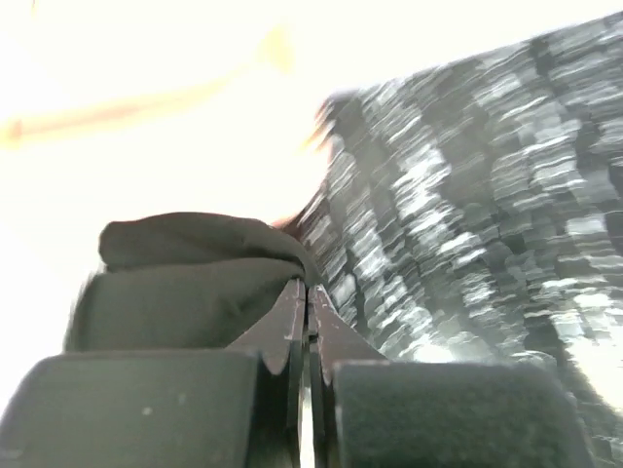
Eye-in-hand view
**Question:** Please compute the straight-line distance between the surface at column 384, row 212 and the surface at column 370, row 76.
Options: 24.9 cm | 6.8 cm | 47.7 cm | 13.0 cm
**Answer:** 24.9 cm

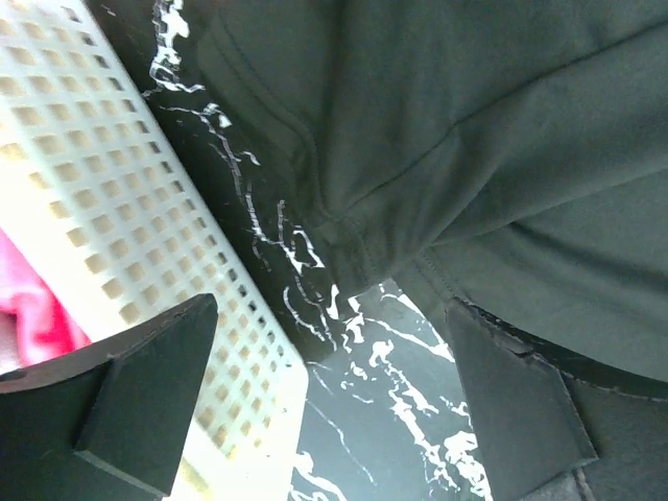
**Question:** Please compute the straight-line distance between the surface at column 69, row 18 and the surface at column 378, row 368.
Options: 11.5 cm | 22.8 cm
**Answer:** 22.8 cm

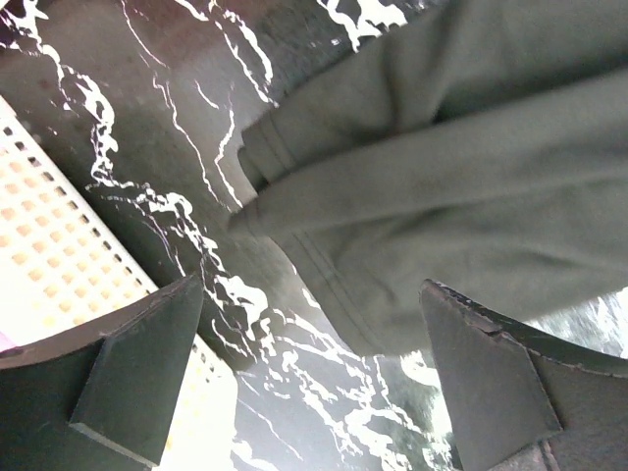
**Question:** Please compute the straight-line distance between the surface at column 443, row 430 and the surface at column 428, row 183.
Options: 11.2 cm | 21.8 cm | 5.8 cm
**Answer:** 21.8 cm

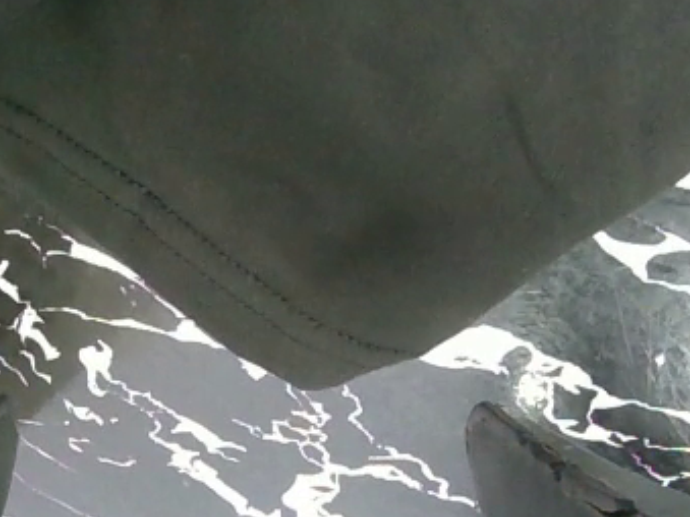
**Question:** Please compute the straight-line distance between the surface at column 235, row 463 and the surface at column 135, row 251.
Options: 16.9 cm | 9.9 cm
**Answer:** 9.9 cm

